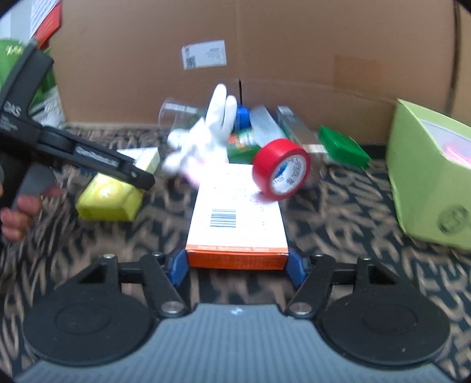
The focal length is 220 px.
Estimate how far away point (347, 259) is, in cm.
15.4
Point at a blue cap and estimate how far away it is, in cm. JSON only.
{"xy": [243, 115], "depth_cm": 29.7}
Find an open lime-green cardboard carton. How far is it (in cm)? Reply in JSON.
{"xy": [424, 183], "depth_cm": 13.6}
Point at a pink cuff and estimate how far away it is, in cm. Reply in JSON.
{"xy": [206, 138], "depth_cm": 27.5}
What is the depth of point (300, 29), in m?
0.231
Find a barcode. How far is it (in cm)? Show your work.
Pixel: (223, 218)
Endpoints: (210, 217), (235, 218)
Size in pixels = √((235 − 210)² + (218 − 217)²) = 25 px
True size ≈ 1.6 cm
Depth = focal length × true size ÷ size in pixels = 220 × 1.6 ÷ 25 = 14.1 cm
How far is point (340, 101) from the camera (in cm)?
27.4
